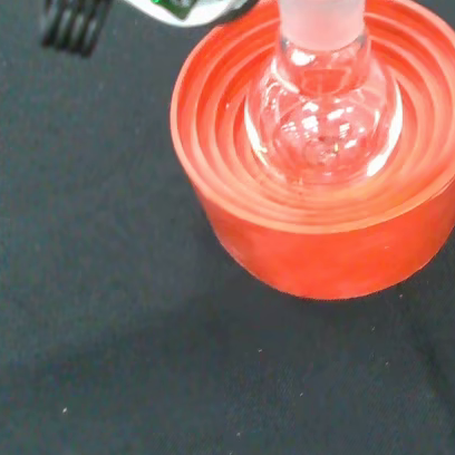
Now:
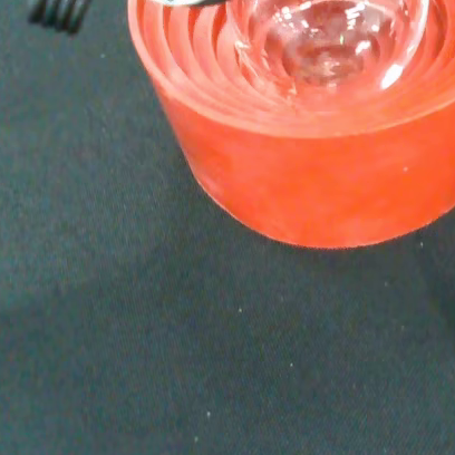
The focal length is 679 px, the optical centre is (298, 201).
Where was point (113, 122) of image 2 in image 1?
[149, 191]
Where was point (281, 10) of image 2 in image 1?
[289, 125]
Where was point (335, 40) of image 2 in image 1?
[331, 144]
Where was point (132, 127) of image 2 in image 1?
[165, 196]
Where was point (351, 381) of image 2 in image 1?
[347, 407]
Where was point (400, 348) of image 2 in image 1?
[385, 380]
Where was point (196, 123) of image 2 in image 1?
[228, 215]
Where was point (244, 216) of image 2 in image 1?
[261, 275]
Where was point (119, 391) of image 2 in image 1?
[168, 417]
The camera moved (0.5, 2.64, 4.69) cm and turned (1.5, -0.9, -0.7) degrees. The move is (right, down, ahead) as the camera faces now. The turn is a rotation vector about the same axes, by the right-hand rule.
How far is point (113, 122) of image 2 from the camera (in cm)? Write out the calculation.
In image 1: (149, 191)
Lens distortion: small
With the camera's turn undone = (149, 191) rotated by (-1.5, 0.9, 0.7) degrees = (160, 207)
Disparity in y = 207 - 122 = 85 px
Pixels from centre = 207 - 201 = 6 px
Depth = (focal length · move down - pixels from centre · move ahead) / disparity = (679 · 2.64 - 6 · 4.69) / 85 = (1792.56 - 28.14) / 85 = 1764.42 / 85 = 20.8 cm
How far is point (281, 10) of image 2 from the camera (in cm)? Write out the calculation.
In image 1: (289, 125)
Lens distortion: small
With the camera's turn undone = (289, 125) rotated by (-1.5, 0.9, 0.7) degrees = (300, 143)
Disparity in y = 143 - 10 = 133 px
Pixels from centre = 143 - 201 = -58 px
Depth = (focal length · move down - pixels from centre · move ahead) / disparity = (679 · 2.64 - (-58) · 4.69) / 133 = (1792.56 - (-272.02)) / 133 = 2064.58 / 133 = 15.5 cm
